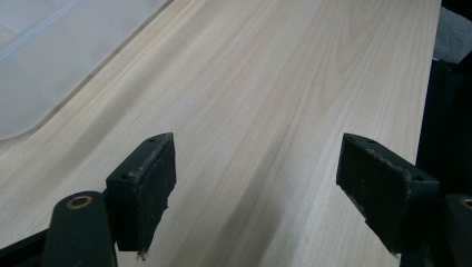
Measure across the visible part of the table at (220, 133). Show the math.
Physical size ≈ 24.0 cm
Opposite edges: (35, 133), (419, 133)
Size in the image = 419 - 35 = 384 px
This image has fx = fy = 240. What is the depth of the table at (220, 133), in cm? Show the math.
Distance = focal length × physical size / size in the image = 240 × 24.0 / 384 = 15.0 cm
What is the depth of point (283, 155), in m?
0.146
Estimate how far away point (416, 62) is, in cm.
19.9
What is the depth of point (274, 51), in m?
0.177
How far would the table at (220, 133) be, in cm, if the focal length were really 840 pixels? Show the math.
Distance = focal length × physical size / size in the image = 840 × 24.0 / 384 = 52.5 cm
